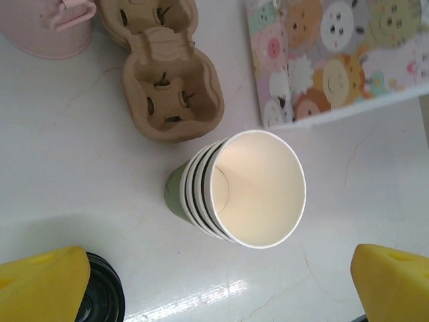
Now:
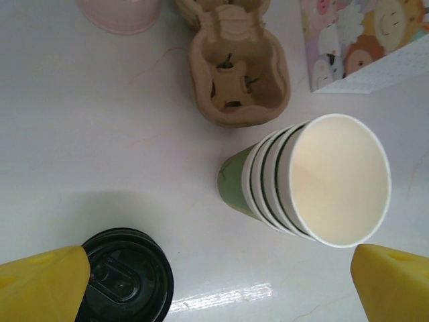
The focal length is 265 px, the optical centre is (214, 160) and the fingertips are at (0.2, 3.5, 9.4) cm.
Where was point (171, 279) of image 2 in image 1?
[122, 297]
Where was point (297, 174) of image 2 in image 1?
[234, 181]
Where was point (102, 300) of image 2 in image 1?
out of view
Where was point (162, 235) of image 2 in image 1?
[115, 253]
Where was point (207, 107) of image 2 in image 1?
[144, 127]
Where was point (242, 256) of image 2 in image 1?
[197, 262]
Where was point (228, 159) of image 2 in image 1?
[171, 173]
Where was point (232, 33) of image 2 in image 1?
[163, 54]
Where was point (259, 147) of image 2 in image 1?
[192, 163]
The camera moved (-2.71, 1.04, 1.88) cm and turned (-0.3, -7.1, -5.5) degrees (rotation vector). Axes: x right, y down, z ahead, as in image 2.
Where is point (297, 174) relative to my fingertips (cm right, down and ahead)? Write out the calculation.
Same point in image 1: (234, 181)
Lens distortion: small
Without the rotation = (234, 181) rotated by (0.3, 7.1, 5.5) degrees = (265, 183)
Shift in x = 265 - 297 = -32 px
Pixels from centre = 265 - 214 = 51 px
Depth = (focal length * move right - pixels from centre * move ahead) / shift = (265 * (-2.71) - 51 * 1.88) / (-32) = (-718.15 - 95.88) / (-32) = -814.03 / (-32) = 25.4 cm
Right of the camera = (x - centre x) * depth / focal length = (297 - 214) * 25.4 / 265 = 8.0 cm
Down from the camera = (y - centre y) * depth / focal length = (174 - 160) * 25.4 / 265 = 1.3 cm
Offset = (right, down, depth) - fingertips = (8.0, 1.3, 25.4) - (0.2, 3.5, 9.4) = (7.8, -2.2, 16.0) cm
Between the fingers? no
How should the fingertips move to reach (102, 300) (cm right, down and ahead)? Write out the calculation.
Same point in image 1: out of view, so can't triangulate
Estimated depth ~ 22.8 cm
Right of the camera ~ -9.8 cm
Down from the camera ~ 12.2 cm
Offset = (right, down, depth) - fingertips = (-9.8, 12.2, 22.8) - (0.2, 3.5, 9.4) = (-10.0, 8.7, 13.4) cm
Between the fingers? no
